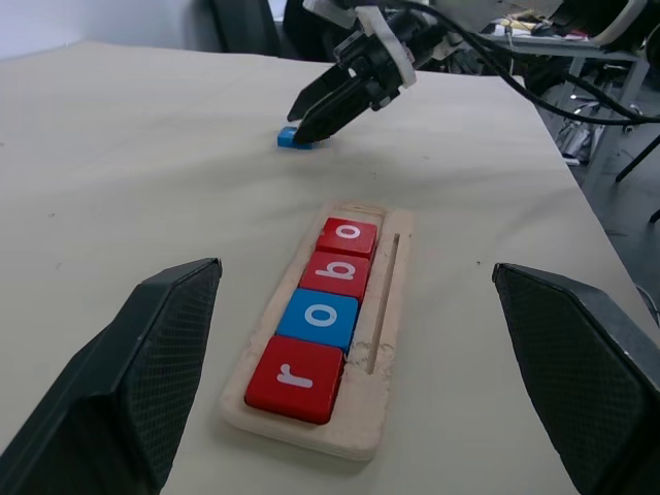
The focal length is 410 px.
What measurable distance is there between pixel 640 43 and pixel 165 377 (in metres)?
0.396

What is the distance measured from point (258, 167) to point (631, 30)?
30.0 centimetres

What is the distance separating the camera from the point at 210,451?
14.7 centimetres

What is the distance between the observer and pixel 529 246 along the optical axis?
26.6cm

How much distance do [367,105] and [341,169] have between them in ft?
0.187

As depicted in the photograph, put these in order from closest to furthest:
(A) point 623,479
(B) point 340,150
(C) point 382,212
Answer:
1. (A) point 623,479
2. (C) point 382,212
3. (B) point 340,150

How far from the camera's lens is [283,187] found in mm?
319

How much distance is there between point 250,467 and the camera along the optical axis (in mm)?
144

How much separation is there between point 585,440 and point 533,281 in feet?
0.100

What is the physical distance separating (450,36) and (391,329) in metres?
0.245

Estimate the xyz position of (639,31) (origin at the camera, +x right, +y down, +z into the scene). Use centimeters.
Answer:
(22.5, -16.0, 29.5)

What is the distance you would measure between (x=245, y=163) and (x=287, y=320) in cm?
20.8

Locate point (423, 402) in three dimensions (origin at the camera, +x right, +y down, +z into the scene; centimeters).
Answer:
(3.8, 6.4, 16.8)

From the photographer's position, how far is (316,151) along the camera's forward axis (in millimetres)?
379

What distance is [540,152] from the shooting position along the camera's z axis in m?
0.409

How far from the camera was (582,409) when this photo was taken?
0.069m

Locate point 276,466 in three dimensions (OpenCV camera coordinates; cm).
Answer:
(-2.0, 7.8, 14.4)

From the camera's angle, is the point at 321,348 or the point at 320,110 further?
the point at 320,110

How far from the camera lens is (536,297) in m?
0.083

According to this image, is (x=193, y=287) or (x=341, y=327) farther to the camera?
(x=341, y=327)

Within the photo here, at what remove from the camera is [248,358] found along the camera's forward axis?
0.561ft

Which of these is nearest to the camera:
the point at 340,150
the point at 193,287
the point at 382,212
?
the point at 193,287

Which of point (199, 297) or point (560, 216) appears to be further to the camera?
point (560, 216)
